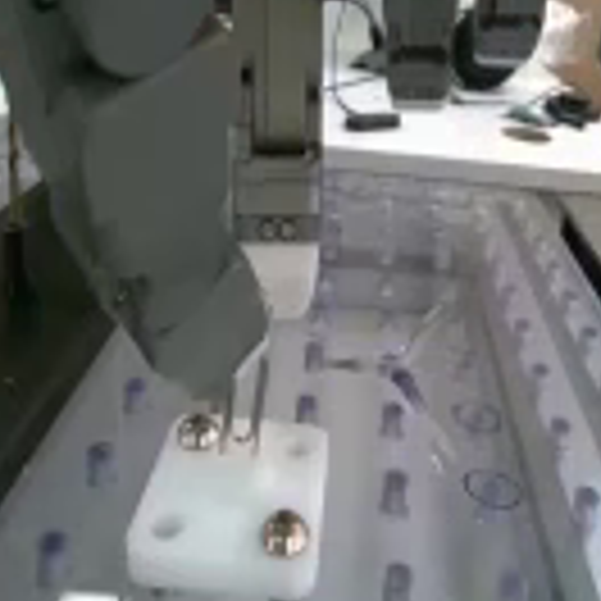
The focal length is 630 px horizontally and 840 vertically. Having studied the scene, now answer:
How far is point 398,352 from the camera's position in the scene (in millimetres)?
206

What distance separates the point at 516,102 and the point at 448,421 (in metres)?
0.72

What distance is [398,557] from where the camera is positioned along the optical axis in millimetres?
140

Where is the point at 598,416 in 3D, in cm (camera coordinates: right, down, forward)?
(8.9, 2.7, 18.0)

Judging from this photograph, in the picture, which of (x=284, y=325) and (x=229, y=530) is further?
(x=284, y=325)

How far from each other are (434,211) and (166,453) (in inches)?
7.63

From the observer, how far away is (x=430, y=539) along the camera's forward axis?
14.4 cm

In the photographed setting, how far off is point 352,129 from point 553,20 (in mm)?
511

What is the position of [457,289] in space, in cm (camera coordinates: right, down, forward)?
(6.3, -0.3, 24.5)

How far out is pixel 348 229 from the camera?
11.30 inches

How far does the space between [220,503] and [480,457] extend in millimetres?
70

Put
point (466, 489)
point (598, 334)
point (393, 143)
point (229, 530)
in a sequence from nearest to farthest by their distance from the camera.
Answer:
point (229, 530), point (466, 489), point (598, 334), point (393, 143)

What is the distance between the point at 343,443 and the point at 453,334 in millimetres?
65

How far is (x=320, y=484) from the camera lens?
0.481 feet

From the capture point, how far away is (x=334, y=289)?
240mm

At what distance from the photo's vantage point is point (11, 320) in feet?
0.65

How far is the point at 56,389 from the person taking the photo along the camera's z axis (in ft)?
0.58

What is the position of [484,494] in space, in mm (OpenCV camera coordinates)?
(46, 37, 156)

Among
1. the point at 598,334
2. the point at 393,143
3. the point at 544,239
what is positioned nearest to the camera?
the point at 598,334

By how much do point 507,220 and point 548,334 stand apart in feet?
0.31

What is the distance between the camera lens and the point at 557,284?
0.25 m

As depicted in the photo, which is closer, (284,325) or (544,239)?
(284,325)

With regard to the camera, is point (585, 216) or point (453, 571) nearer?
point (453, 571)
